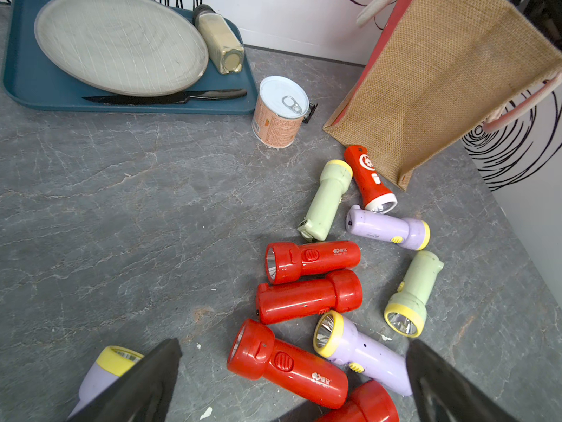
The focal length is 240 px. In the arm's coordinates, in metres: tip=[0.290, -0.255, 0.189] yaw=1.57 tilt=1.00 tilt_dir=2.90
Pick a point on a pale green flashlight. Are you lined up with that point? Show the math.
Pale green flashlight: pixel (335, 174)
Where the gripper would land if lowered straight down: (238, 346)
Error right in the picture: about 0.117 m
Error up in the picture: about 0.204 m
Picture right, in the arm's axes = (cos(yaw), sin(yaw)) = (cos(1.57), sin(1.57)) = (0.001, 1.000)
Picture up, in the arm's axes = (-sin(yaw), cos(yaw)) = (-1.000, 0.001)
Move = error right * picture right + error up * picture up = 0.117 * (0.001, 1.000) + 0.204 * (-1.000, 0.001) = (-0.204, 0.117) m
Target = tip + move = (0.290, -0.255) + (-0.204, 0.117) = (0.086, -0.138) m
Length of the move = sqrt((-0.204)^2 + 0.117^2) = 0.235 m
Lined up (within 0.02 m)? 0.235 >= 0.02, so no
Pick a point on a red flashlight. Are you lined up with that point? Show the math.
Red flashlight: pixel (291, 261)
Where the gripper would land if lowered straight down: (238, 346)
Error right in the picture: about 0.050 m
Error up in the picture: about 0.078 m
Picture right, in the arm's axes = (cos(yaw), sin(yaw)) = (cos(1.57), sin(1.57)) = (0.001, 1.000)
Picture up, in the arm's axes = (-sin(yaw), cos(yaw)) = (-1.000, 0.001)
Move = error right * picture right + error up * picture up = 0.050 * (0.001, 1.000) + 0.078 * (-1.000, 0.001) = (-0.078, 0.050) m
Target = tip + move = (0.290, -0.255) + (-0.078, 0.050) = (0.212, -0.205) m
Length of the move = sqrt((-0.078)^2 + 0.050^2) = 0.093 m
Lined up (within 0.02 m)? 0.093 >= 0.02, so no
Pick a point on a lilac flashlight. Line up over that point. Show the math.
Lilac flashlight: pixel (345, 346)
Where the gripper would land if lowered straight down: (238, 346)
Error right in the picture: about 0.111 m
Error up in the picture: about 0.000 m
Picture right, in the arm's axes = (cos(yaw), sin(yaw)) = (cos(1.57), sin(1.57)) = (0.001, 1.000)
Picture up, in the arm's axes = (-sin(yaw), cos(yaw)) = (-1.000, 0.001)
Move = error right * picture right + error up * picture up = 0.111 * (0.001, 1.000) + 0.000 * (-1.000, 0.001) = (0.000, 0.111) m
Target = tip + move = (0.290, -0.255) + (0.000, 0.111) = (0.290, -0.144) m
Length of the move = sqrt(0.000^2 + 0.111^2) = 0.111 m
Already lined up (within 0.02 m)? 0.111 >= 0.02, so no
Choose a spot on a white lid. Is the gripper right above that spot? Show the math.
White lid: pixel (284, 97)
Where the gripper would land if lowered straight down: (238, 346)
Error right in the picture: about 0.032 m
Error up in the picture: about 0.298 m
Picture right, in the arm's axes = (cos(yaw), sin(yaw)) = (cos(1.57), sin(1.57)) = (0.001, 1.000)
Picture up, in the arm's axes = (-sin(yaw), cos(yaw)) = (-1.000, 0.001)
Move = error right * picture right + error up * picture up = 0.032 * (0.001, 1.000) + 0.298 * (-1.000, 0.001) = (-0.298, 0.032) m
Target = tip + move = (0.290, -0.255) + (-0.298, 0.032) = (-0.008, -0.223) m
Length of the move = sqrt((-0.298)^2 + 0.032^2) = 0.300 m
Lined up (within 0.02 m)? 0.300 >= 0.02, so no
